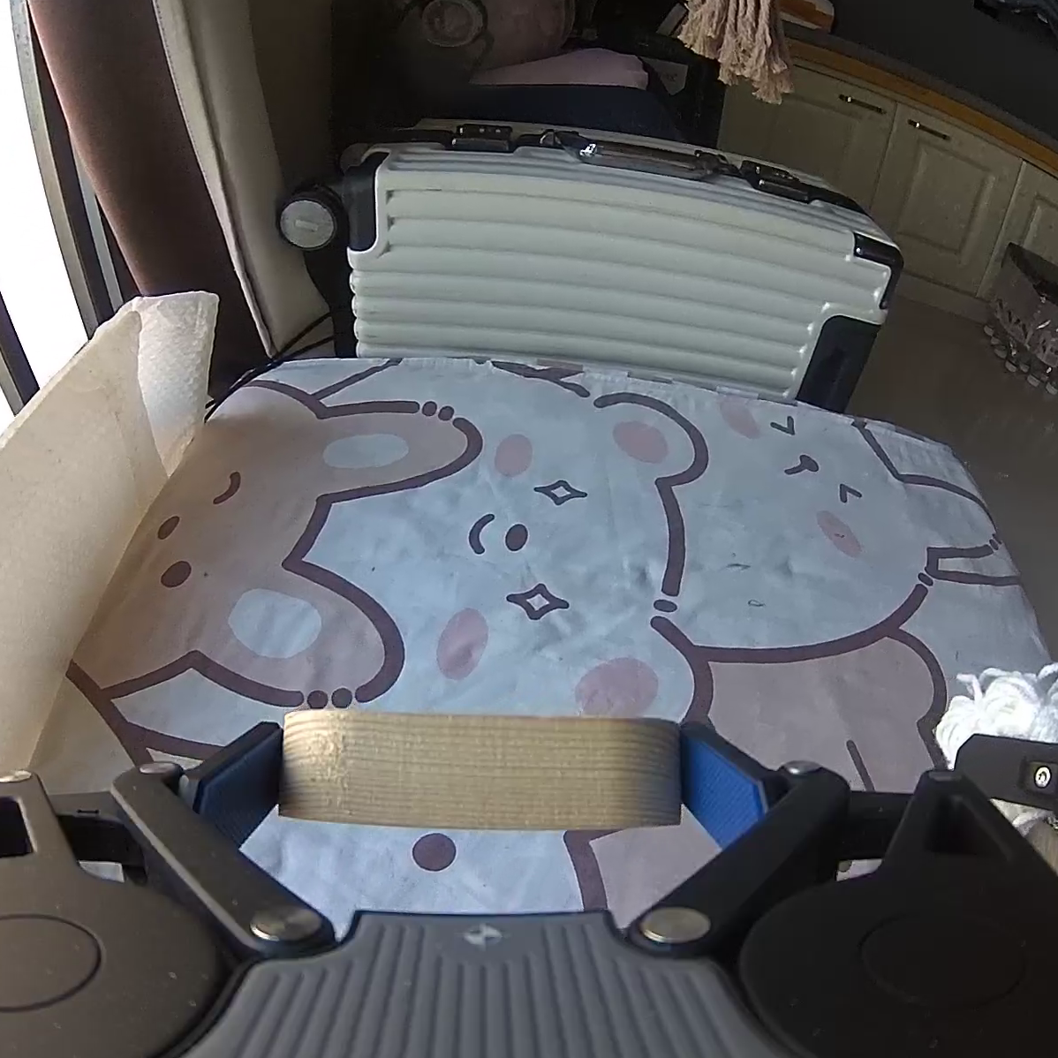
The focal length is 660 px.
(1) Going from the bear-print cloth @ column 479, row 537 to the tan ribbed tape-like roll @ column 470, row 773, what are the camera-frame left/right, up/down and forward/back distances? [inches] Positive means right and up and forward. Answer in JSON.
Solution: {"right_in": -0.1, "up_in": -2.5, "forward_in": -12.7}
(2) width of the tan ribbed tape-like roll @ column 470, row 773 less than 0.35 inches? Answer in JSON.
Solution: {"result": false}
